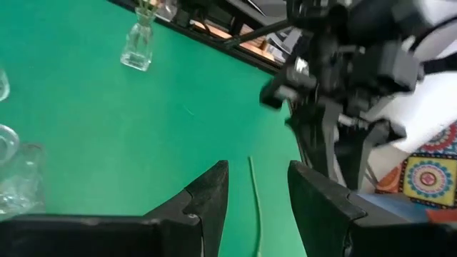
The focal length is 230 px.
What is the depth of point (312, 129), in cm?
24.6
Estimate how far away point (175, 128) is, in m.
0.42
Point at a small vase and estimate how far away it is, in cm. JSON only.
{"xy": [137, 53], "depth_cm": 47.4}
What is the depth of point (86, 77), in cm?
40.9
